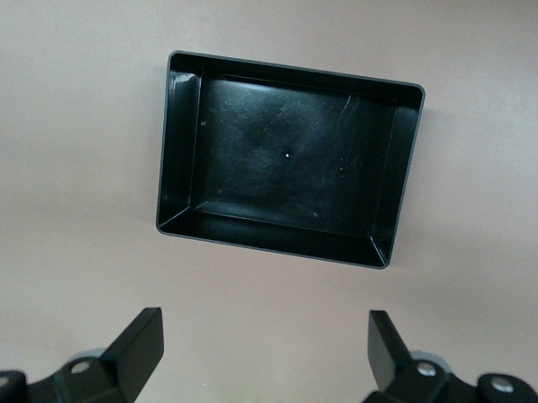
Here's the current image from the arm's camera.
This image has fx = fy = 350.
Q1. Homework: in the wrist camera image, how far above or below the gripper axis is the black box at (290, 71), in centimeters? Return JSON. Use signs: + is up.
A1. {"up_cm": 18.2}

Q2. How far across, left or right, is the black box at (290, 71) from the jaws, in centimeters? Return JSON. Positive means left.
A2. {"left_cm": -1.1}

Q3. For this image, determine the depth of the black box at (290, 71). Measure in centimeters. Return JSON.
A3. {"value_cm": 46.2}

